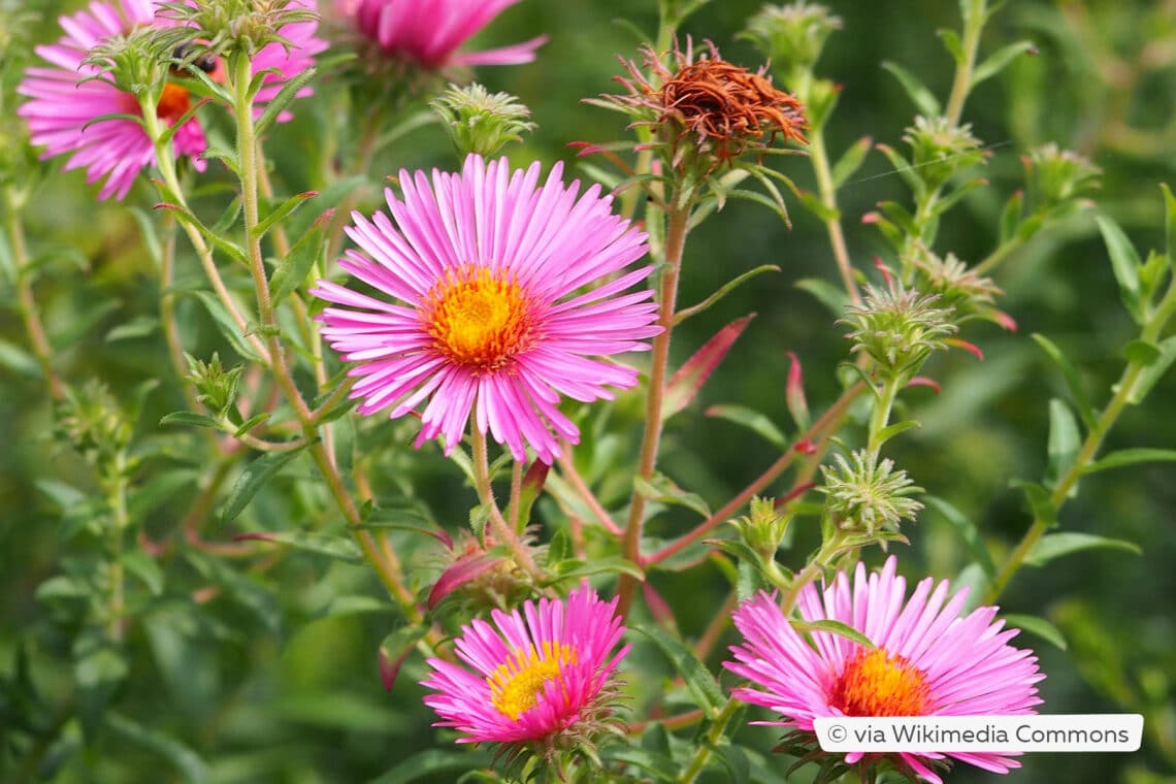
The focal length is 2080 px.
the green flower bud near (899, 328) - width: 1.4cm
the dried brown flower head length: 2.4cm
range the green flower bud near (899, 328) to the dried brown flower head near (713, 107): 3.6cm
